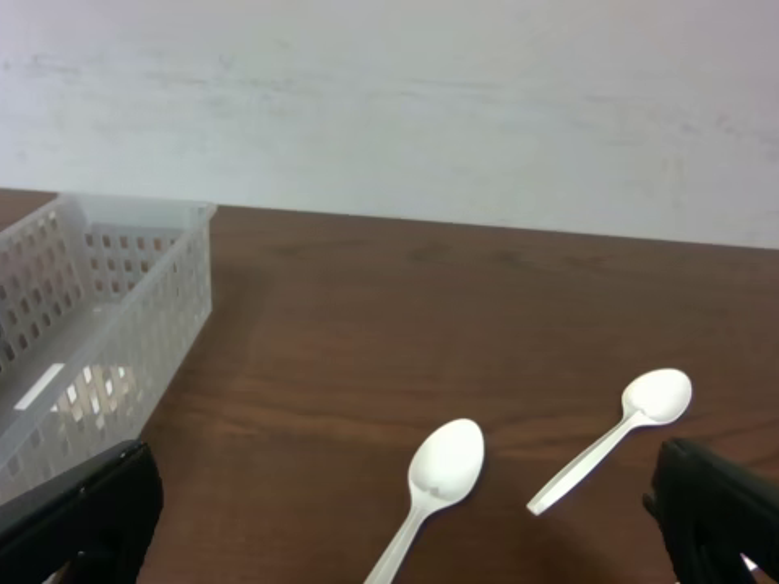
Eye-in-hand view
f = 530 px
<question>left or right of the jaws: the white plastic spoon at x=450, y=456</question>
<answer>right</answer>
<question>After going 15 inches forward, am I still short of the white plastic spoon at x=450, y=456?</question>
<answer>no</answer>
